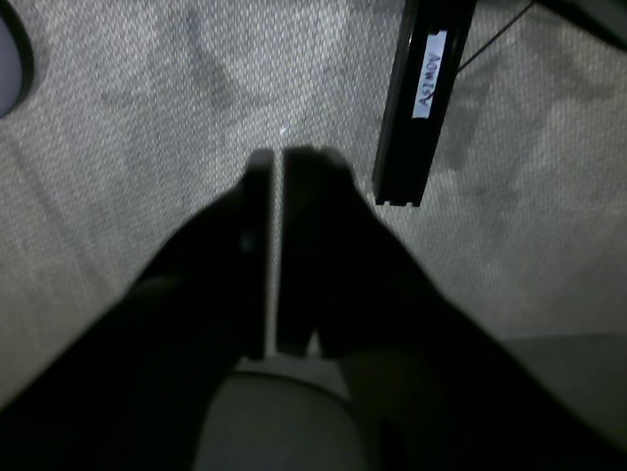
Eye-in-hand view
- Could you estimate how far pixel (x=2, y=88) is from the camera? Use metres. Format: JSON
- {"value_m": 0.566}
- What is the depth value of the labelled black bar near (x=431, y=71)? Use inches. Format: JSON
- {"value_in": 20.4}
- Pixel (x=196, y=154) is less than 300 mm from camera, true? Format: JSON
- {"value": false}
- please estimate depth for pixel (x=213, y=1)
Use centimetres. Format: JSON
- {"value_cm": 51.9}
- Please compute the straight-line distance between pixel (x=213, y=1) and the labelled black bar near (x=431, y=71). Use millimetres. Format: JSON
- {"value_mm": 251}
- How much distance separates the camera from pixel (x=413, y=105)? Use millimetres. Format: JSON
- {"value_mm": 543}
